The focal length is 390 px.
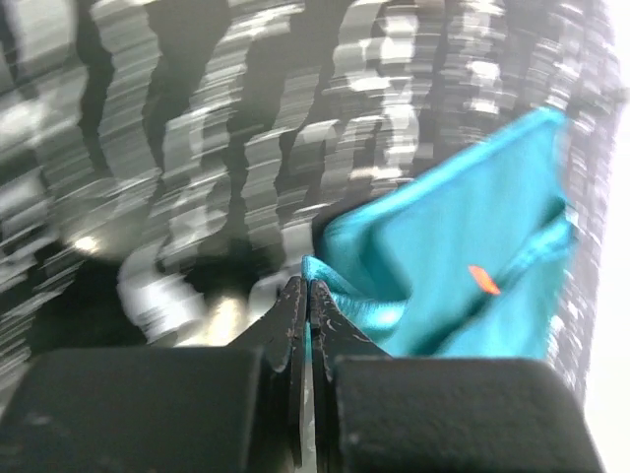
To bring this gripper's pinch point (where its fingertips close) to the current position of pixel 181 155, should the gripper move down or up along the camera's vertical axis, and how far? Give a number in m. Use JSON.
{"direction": "up", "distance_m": 0.050}

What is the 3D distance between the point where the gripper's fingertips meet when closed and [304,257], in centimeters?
3.8

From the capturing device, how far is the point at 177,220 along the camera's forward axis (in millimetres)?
141

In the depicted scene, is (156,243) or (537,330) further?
(537,330)

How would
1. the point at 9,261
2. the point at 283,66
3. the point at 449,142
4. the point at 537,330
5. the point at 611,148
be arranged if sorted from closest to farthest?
the point at 9,261
the point at 283,66
the point at 449,142
the point at 537,330
the point at 611,148

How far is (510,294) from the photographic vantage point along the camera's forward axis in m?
0.366

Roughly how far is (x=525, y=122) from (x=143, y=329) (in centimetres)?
39.8

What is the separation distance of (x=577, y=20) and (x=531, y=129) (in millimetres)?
230

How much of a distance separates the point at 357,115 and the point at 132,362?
0.195m

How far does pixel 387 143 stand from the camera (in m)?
0.227

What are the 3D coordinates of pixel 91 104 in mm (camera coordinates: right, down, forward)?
(-71, -42, 119)

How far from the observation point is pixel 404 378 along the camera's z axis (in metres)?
0.041

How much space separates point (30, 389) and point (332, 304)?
0.296ft

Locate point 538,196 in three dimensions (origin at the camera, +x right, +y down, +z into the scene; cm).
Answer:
(24.9, -4.9, 42.6)

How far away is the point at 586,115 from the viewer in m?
0.562

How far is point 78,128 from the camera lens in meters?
0.117

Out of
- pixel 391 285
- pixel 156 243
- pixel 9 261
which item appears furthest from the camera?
pixel 391 285

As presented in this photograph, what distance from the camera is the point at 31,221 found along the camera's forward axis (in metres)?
0.110

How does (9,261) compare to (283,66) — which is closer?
(9,261)

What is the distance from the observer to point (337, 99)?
19.6 cm

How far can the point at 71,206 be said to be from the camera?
4.62 inches

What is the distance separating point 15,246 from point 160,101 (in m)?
0.065

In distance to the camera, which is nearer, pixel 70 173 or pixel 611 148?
pixel 70 173

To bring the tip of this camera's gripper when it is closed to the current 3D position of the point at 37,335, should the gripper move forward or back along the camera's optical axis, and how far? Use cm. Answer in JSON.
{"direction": "back", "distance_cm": 3.6}

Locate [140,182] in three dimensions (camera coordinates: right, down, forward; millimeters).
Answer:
(-60, -20, 131)

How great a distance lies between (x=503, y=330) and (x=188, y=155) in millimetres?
317

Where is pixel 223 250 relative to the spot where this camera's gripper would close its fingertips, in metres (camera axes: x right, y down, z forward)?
(-0.036, -0.015, 0.006)
